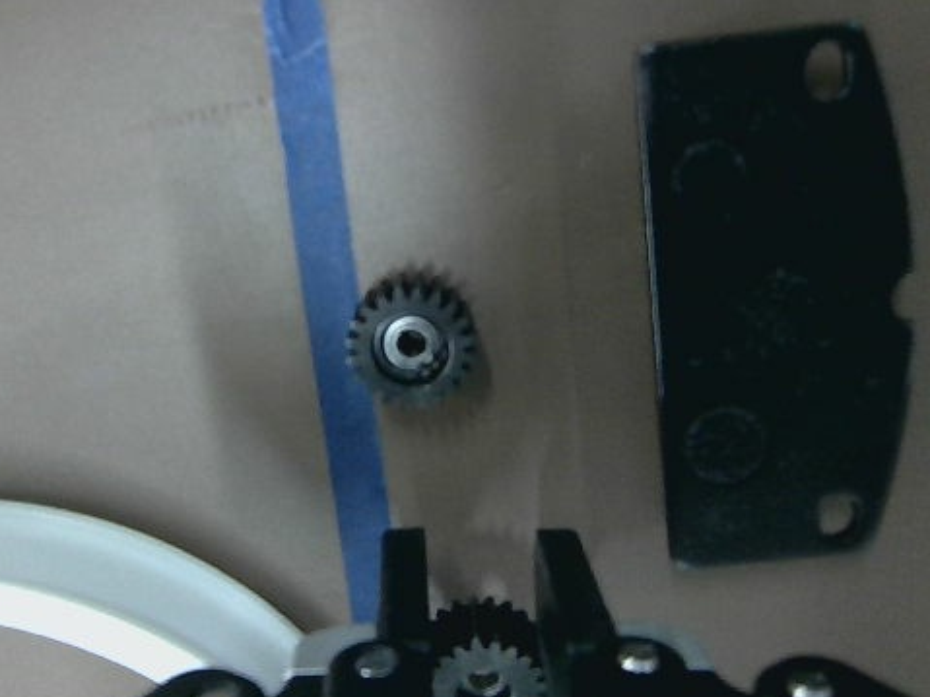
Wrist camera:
Centering the tool tip on the gear at (410, 332) calls for a sideways translation of 12 mm left.
The TCP, moving up or down in the tool frame to center on the gear at (410, 332), needs to go 46 mm up.
